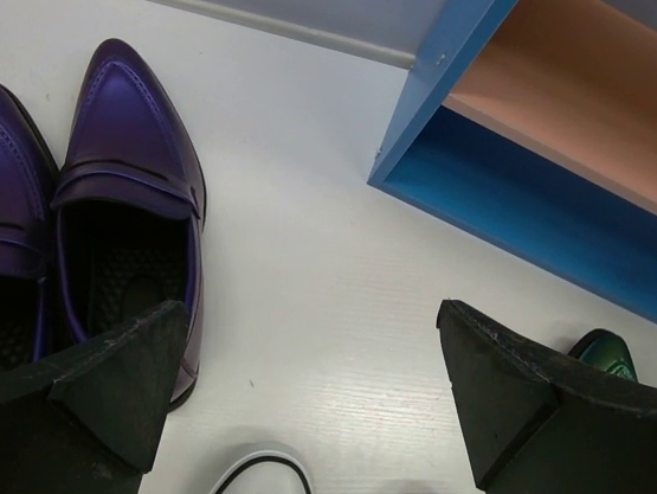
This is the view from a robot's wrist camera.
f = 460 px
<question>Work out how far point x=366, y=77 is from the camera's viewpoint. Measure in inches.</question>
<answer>19.9 in</answer>
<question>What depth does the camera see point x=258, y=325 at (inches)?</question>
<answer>14.7 in</answer>
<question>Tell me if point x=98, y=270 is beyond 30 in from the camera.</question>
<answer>no</answer>
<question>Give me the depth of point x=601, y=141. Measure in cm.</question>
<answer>35.5 cm</answer>
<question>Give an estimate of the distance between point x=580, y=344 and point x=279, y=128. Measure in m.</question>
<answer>0.344 m</answer>
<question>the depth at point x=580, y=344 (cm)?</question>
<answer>41.4 cm</answer>
